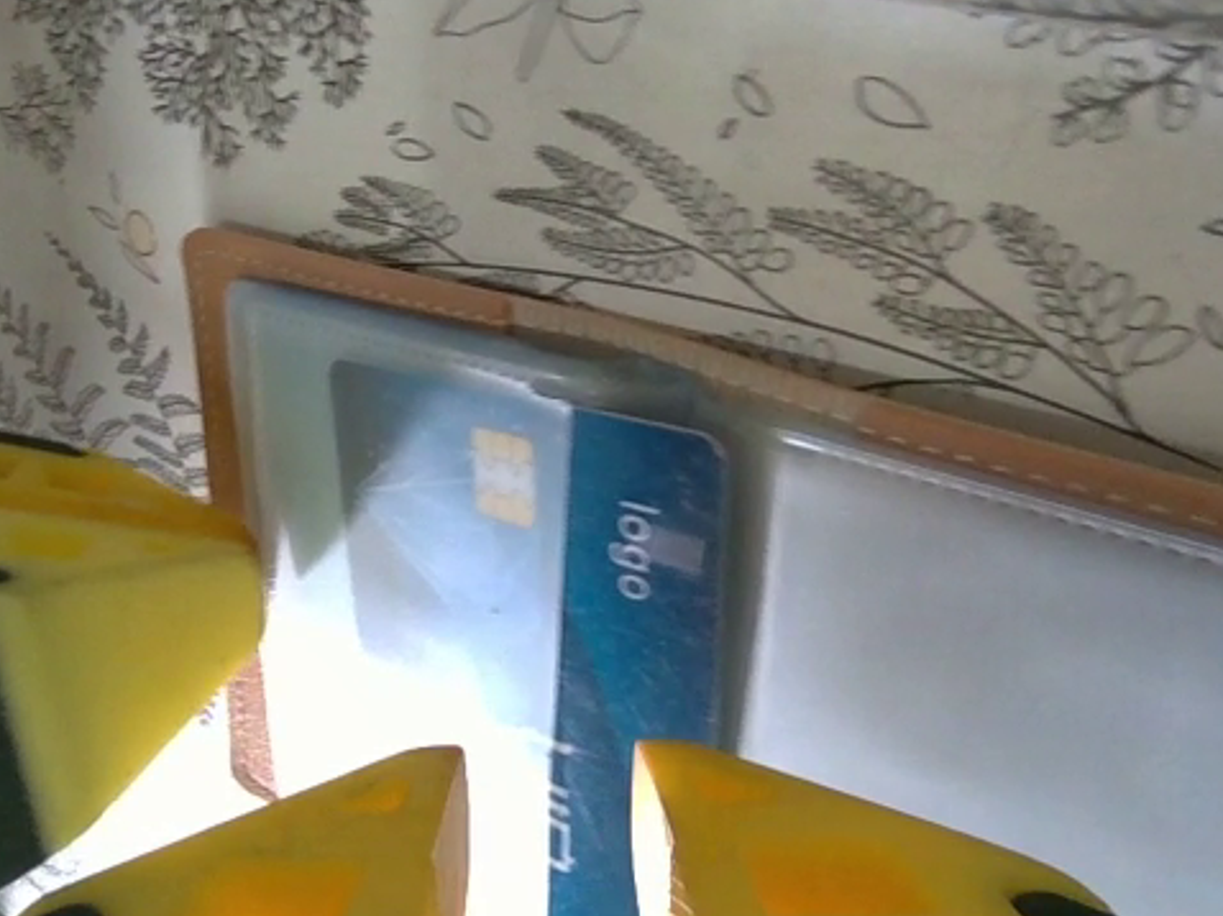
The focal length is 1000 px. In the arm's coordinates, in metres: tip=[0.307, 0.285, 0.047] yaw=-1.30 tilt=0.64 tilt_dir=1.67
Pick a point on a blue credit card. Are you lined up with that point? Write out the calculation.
Blue credit card: at (584, 643)
Going straight down, the gripper lands at: (670, 677)
Error right in the picture ~ -0.011 m
Error up in the picture ~ 0.001 m
Picture right, in the arm's axes = (cos(yaw), sin(yaw)) = (cos(-1.30), sin(-1.30)) = (0.267, -0.964)
Picture up, in the arm's axes = (-sin(yaw), cos(yaw)) = (0.964, 0.267)
Move = error right * picture right + error up * picture up = -0.011 * (0.267, -0.964) + 0.001 * (0.964, 0.267) = (-0.002, 0.011) m
Target = tip + move = (0.307, 0.285) + (-0.002, 0.011) = (0.305, 0.296) m
Length of the move = sqrt((-0.002)**2 + 0.011**2) = 0.011 m
Lined up (within 0.02 m)? 0.011 < 0.02, so yes
